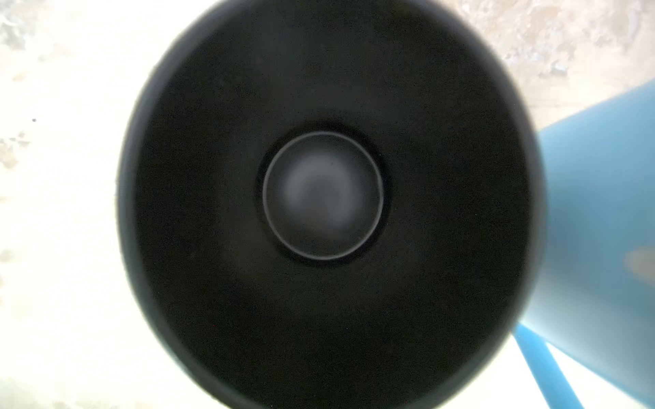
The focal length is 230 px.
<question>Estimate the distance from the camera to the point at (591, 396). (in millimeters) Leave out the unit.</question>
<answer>132</answer>
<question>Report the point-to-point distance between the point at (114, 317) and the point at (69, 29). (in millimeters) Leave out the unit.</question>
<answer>182</answer>
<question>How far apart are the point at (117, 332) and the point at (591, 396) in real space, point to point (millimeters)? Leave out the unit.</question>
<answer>287</answer>
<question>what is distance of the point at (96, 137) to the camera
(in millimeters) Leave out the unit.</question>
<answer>151</answer>
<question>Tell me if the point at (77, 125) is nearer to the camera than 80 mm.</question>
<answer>no</answer>
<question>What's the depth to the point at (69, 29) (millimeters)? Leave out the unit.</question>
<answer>155</answer>
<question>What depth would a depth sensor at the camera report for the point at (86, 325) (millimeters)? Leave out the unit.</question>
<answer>147</answer>
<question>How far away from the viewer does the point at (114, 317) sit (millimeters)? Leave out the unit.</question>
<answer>147</answer>
